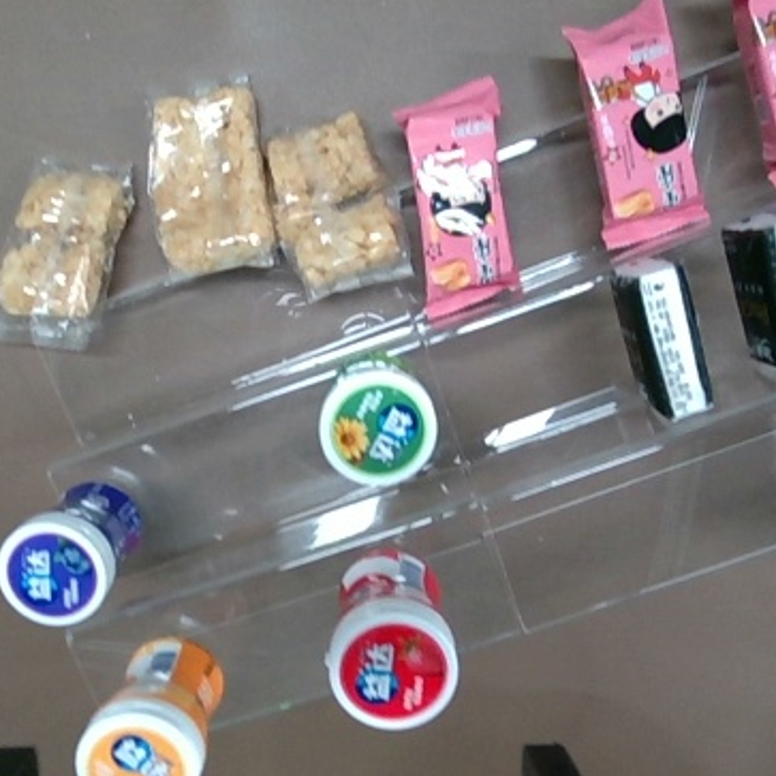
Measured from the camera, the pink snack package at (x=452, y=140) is 45.0 cm away.
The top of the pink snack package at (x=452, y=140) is 6.5 cm above the table.
